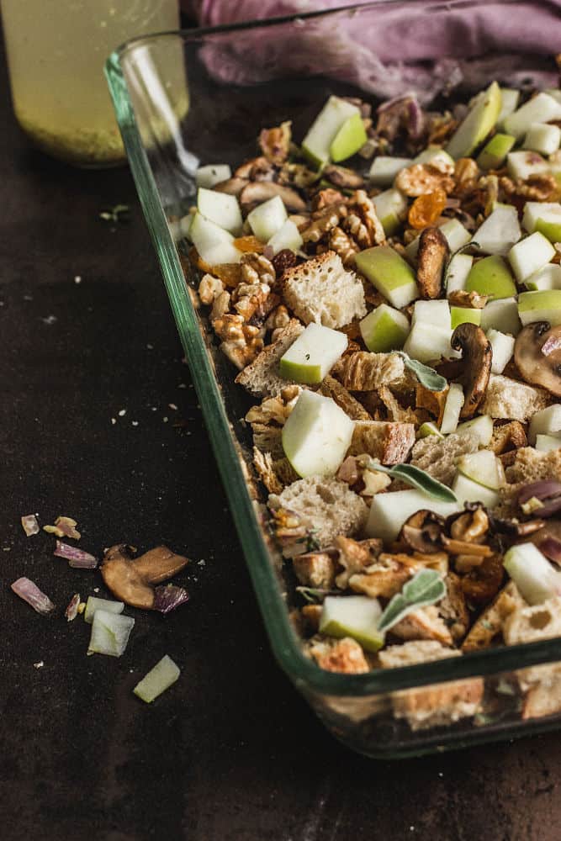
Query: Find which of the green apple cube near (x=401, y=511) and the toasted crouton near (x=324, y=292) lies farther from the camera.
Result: The toasted crouton.
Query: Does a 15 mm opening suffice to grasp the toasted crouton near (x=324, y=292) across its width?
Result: No.
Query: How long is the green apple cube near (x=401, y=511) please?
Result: 30 mm.
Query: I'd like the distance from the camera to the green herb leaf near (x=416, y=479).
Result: 529 mm.
